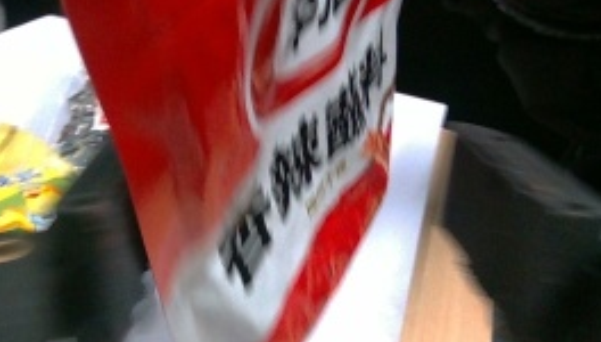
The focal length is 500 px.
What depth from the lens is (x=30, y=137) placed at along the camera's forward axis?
36.5 centimetres

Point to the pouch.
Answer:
[278, 96]

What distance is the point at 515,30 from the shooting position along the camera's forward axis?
30.3 cm

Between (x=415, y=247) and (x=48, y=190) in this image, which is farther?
(x=415, y=247)

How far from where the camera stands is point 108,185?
0.07 m

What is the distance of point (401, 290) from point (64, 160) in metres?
0.25

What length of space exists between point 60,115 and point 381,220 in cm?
27.7

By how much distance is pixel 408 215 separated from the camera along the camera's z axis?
1.212 ft

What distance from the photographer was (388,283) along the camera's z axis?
31.5 centimetres

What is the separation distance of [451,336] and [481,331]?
0.02 metres

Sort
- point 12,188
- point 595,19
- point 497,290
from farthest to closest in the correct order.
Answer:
point 12,188 > point 595,19 > point 497,290

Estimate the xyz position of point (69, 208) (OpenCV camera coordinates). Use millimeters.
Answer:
(-34, 6, 70)

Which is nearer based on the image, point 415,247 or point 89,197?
point 89,197

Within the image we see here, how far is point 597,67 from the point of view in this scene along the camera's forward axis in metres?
0.30

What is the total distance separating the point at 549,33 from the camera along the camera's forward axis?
0.952 feet

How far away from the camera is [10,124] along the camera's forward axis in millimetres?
371

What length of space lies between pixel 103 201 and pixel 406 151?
385 mm

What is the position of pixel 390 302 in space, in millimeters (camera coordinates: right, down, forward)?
(52, 77, 303)
